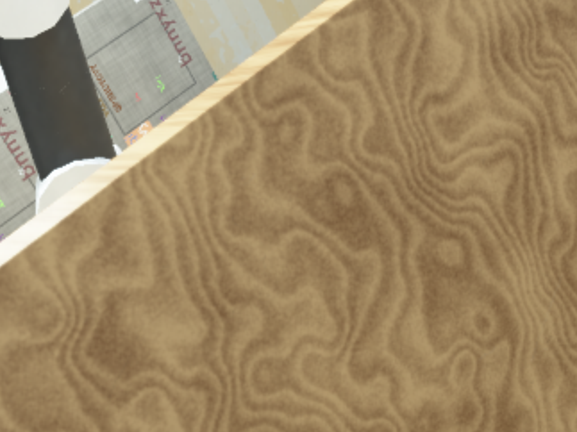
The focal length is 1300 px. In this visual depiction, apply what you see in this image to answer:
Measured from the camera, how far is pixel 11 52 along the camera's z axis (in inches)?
48.30

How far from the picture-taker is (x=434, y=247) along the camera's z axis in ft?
1.561

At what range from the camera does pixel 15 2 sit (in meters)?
1.190

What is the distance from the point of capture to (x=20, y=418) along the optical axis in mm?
379

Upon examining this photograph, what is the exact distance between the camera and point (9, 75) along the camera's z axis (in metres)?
1.242

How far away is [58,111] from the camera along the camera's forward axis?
4.076ft

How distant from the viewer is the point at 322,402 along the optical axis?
1.459 feet
